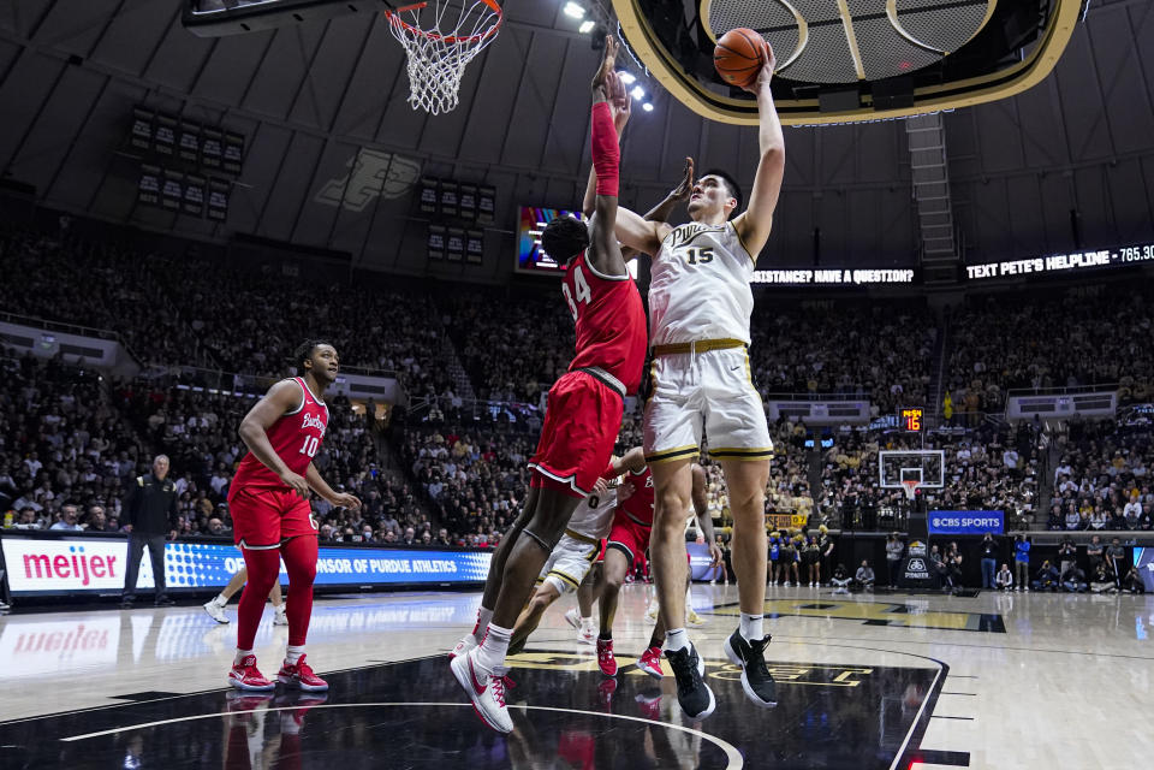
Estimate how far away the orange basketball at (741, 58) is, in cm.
478.9
